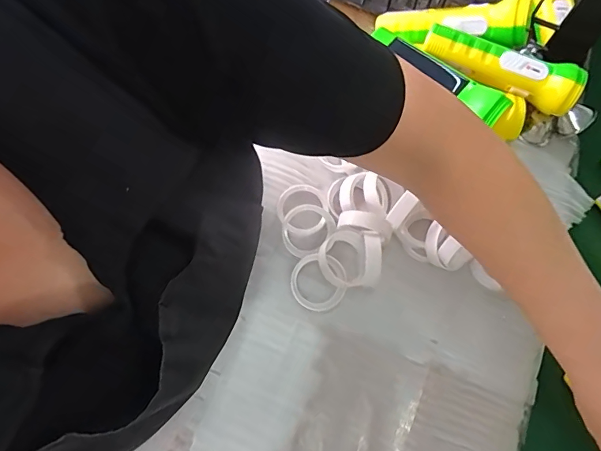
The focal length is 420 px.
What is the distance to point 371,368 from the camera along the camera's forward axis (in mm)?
387

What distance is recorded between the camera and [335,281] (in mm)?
391

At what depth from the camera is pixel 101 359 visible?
236 mm

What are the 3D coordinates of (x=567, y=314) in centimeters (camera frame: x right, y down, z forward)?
(18.7, 6.3, 28.8)

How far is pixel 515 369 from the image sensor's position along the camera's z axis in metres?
0.381

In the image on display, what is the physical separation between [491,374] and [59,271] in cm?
35.9

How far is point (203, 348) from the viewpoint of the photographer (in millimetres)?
283

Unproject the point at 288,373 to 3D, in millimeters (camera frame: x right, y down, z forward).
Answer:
(-11, 137, 388)

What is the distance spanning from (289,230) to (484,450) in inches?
10.30

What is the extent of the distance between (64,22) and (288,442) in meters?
0.348

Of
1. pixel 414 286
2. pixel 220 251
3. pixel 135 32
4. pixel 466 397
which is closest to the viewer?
pixel 135 32

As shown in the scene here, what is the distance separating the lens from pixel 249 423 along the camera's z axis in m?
0.375

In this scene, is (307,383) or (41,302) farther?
(307,383)

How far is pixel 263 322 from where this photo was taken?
0.401m

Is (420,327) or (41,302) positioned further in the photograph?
(420,327)

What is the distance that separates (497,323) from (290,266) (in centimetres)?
20.6

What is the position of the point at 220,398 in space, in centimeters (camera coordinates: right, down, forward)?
(-7.2, 15.6, 37.9)

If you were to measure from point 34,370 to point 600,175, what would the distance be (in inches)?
21.61

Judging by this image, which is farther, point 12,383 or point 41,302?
point 41,302

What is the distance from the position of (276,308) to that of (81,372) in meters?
0.198

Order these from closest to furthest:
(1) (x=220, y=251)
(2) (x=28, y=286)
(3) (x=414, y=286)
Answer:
1. (2) (x=28, y=286)
2. (1) (x=220, y=251)
3. (3) (x=414, y=286)

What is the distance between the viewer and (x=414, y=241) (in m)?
0.400

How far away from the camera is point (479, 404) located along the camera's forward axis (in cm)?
37.1
